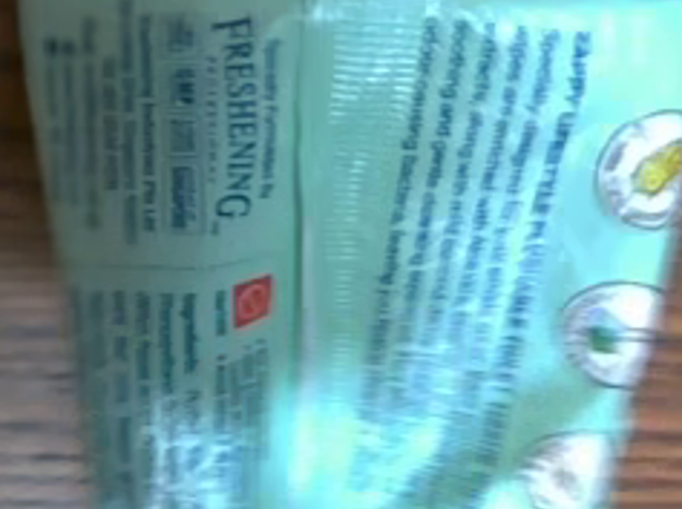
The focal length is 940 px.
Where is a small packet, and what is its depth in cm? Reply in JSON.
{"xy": [366, 84], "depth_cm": 9.1}
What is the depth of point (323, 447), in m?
0.108
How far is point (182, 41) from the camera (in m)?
0.086
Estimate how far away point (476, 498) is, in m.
0.113
